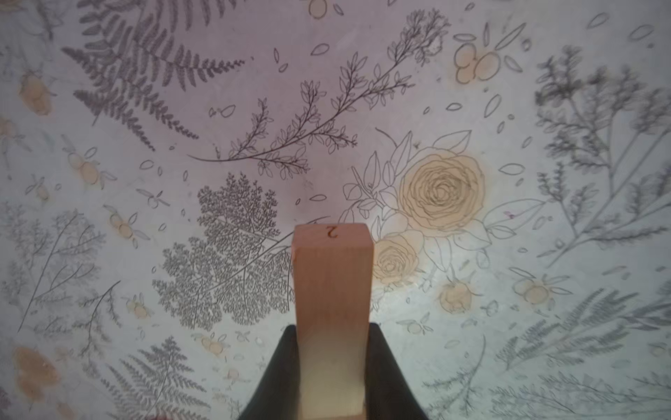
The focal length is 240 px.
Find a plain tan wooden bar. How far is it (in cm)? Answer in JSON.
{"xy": [332, 250], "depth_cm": 6.6}
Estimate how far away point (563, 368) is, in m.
0.135
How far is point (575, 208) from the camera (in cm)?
10.6
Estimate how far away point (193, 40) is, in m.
0.108
